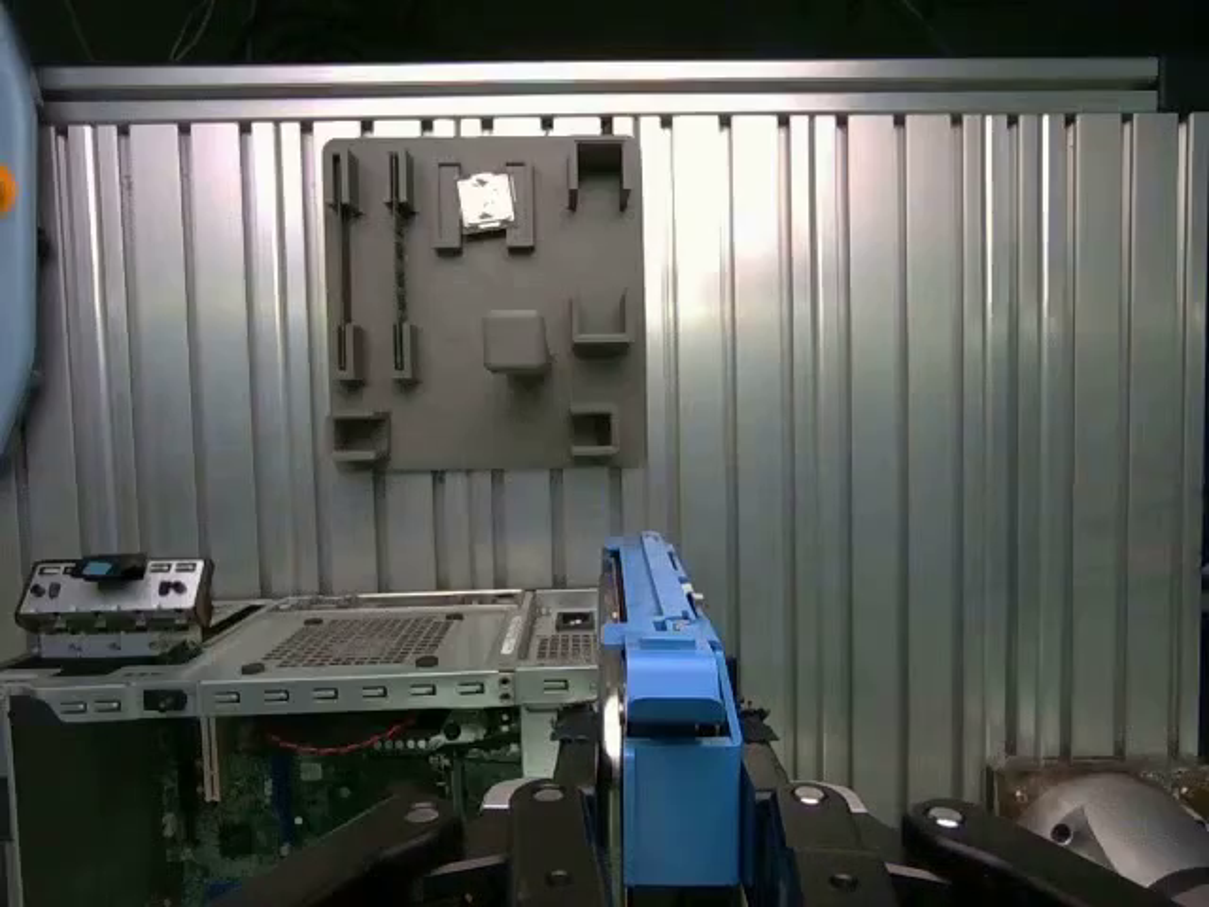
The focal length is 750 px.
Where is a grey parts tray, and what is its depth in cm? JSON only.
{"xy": [488, 331], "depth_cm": 35.6}
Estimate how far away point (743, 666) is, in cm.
51.7
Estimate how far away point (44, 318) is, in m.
0.485
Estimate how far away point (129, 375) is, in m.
0.491
